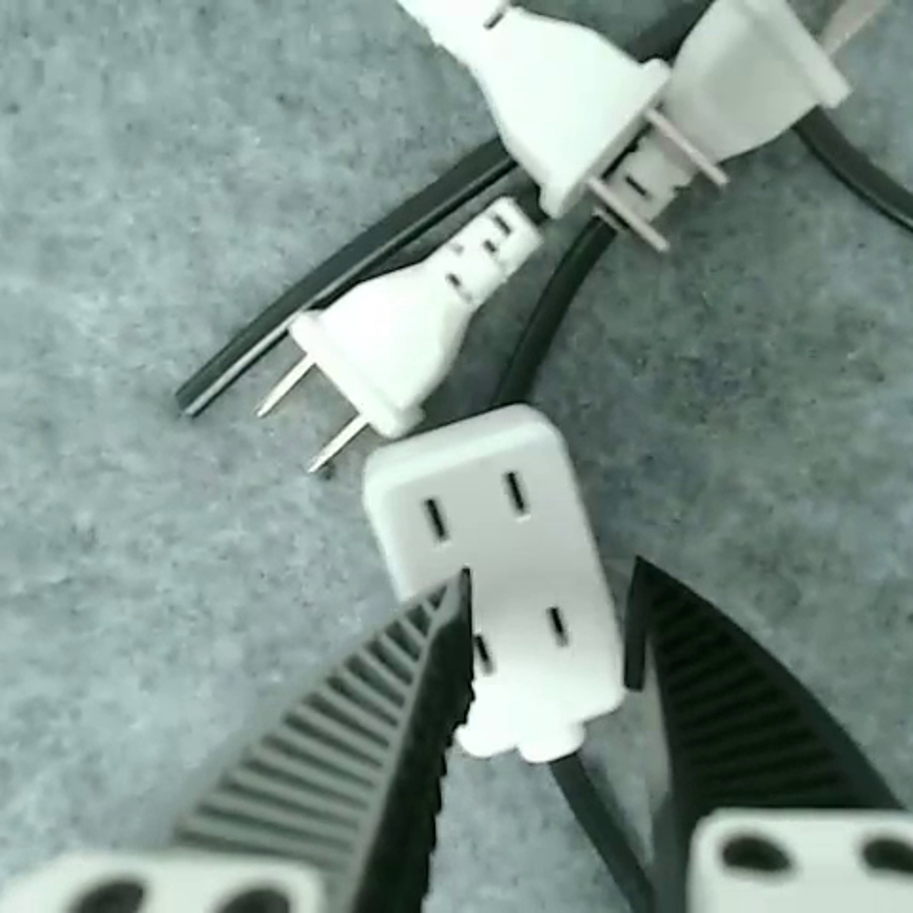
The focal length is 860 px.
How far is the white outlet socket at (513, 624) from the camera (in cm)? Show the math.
True size ~ 5.1 cm
Edge pixels: (448, 426), (558, 757)
Size in the image = sqrt((558 - 448)**2 + (757 - 426)**2) = 349 px
Distance from the camera = focal length * true size / size in the image = 860 * 5.1 / 349 = 12.6 cm
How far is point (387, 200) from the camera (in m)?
0.140
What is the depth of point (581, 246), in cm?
14.0
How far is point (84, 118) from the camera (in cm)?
13.8
